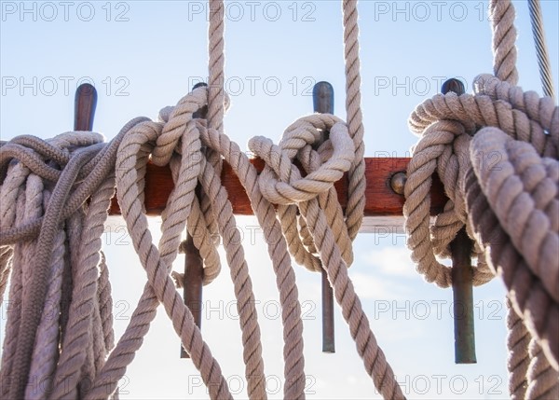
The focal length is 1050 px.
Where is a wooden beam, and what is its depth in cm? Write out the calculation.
Position in the image: (241, 202)
Edges: (113, 200), (443, 191)
Size in the image = √((443 − 113)² + (200 − 191)²) = 330 px
True size ≈ 49.3 cm
Depth = focal length × true size / size in the image = 1050 × 49.3 / 330 = 156.9 cm
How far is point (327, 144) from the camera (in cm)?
155.5
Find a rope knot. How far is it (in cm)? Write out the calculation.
Position in the image: (295, 147)
Edges: (260, 186), (347, 131)
Size in the image = √((347 − 260)² + (186 − 131)²) = 103 px
True size ≈ 14.8 cm
Depth = focal length × true size / size in the image = 1050 × 14.8 / 103 = 150.9 cm
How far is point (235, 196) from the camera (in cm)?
157.6
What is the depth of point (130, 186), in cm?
149.4
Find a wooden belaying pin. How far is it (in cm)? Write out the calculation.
Position in the image: (460, 277)
Edges: (452, 78), (466, 361)
Size in the image = √((466 − 452)² + (361 − 78)²) = 283 px
True size ≈ 41.6 cm
Depth = focal length × true size / size in the image = 1050 × 41.6 / 283 = 154.3 cm
